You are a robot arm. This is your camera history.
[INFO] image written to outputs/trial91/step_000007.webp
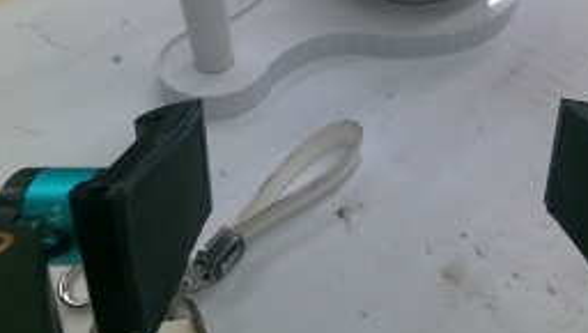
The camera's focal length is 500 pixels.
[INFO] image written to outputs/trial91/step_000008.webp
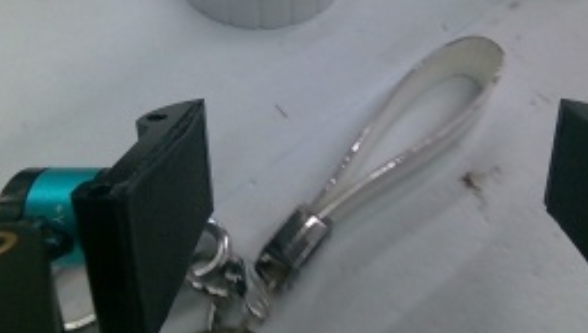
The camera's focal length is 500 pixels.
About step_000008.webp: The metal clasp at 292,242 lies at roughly 11.1 cm from the camera.
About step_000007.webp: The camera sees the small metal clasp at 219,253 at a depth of 18.9 cm.
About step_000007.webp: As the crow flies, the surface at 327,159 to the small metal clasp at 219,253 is 7.1 cm.
